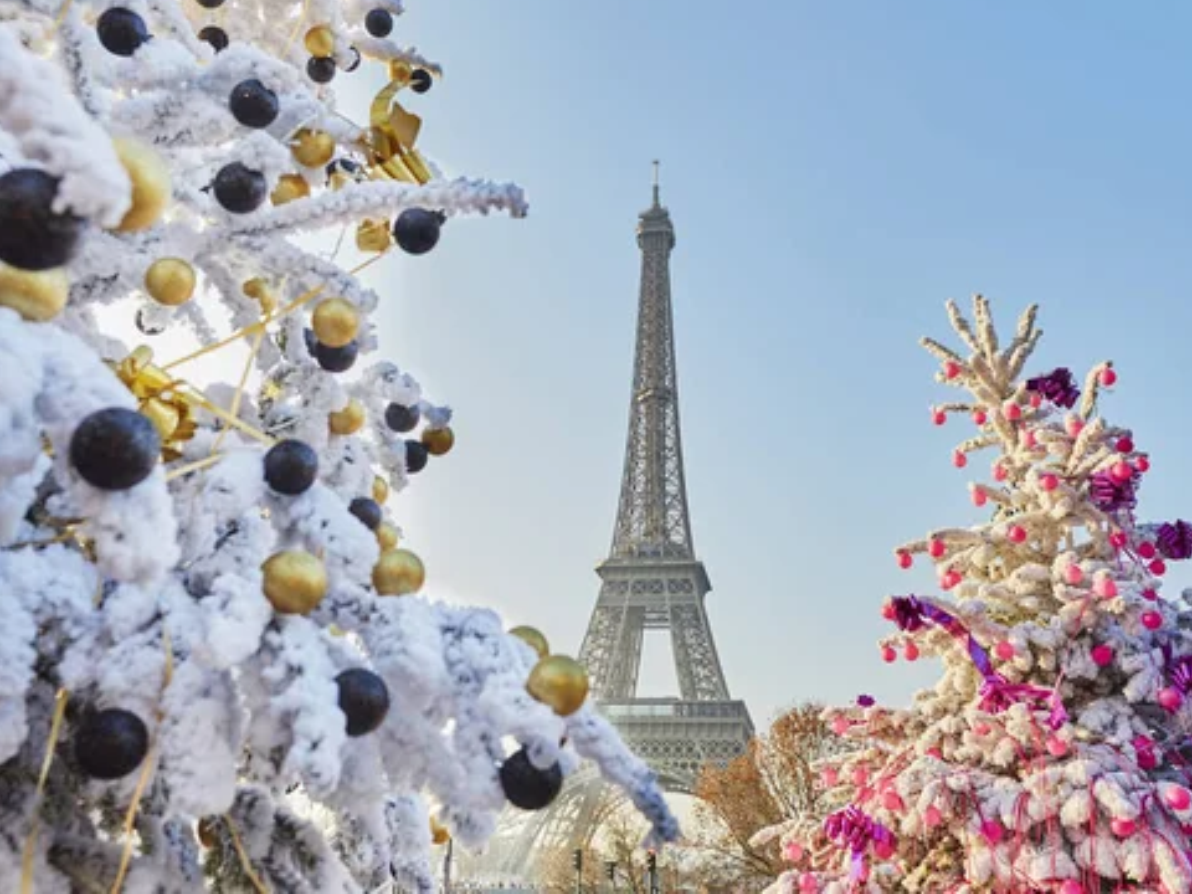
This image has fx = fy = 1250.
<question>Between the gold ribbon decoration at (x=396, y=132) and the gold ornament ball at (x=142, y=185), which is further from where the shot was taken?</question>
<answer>gold ribbon decoration</answer>
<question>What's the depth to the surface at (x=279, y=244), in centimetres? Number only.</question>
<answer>145.3</answer>
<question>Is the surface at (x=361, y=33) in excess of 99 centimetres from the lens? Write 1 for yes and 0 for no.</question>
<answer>1</answer>
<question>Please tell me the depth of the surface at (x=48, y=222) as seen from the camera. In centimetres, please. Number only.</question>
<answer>96.3</answer>
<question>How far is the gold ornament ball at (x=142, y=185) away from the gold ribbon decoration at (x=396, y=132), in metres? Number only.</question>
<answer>0.741</answer>
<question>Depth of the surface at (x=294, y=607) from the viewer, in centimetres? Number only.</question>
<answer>112.5</answer>
